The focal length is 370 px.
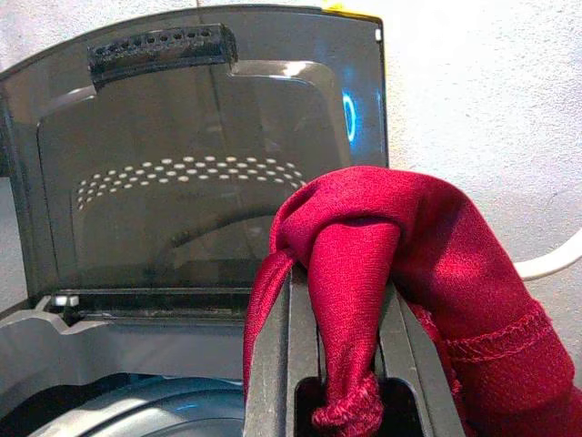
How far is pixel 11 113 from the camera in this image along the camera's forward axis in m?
0.434

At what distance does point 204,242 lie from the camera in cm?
41.0

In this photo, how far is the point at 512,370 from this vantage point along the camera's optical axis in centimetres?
9.3

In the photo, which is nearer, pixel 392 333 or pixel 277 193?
pixel 392 333

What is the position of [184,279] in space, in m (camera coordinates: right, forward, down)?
(-0.123, 0.423, 0.074)

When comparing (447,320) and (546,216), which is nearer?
(447,320)

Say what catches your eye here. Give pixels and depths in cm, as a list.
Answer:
- pale bumpy wall (472, 109): 47.5 cm

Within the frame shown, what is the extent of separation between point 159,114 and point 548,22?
1.538 feet

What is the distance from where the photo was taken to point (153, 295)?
0.424m

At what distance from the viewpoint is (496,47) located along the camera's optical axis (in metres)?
0.455

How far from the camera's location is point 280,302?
81mm

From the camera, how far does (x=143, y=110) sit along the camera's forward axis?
39.1 centimetres

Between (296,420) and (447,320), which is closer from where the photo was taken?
(296,420)

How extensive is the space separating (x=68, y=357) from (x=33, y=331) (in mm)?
48

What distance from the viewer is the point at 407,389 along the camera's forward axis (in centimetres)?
6.6

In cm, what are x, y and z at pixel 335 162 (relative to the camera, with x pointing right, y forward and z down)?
(4.2, 35.3, -5.0)

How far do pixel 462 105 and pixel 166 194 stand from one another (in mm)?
384
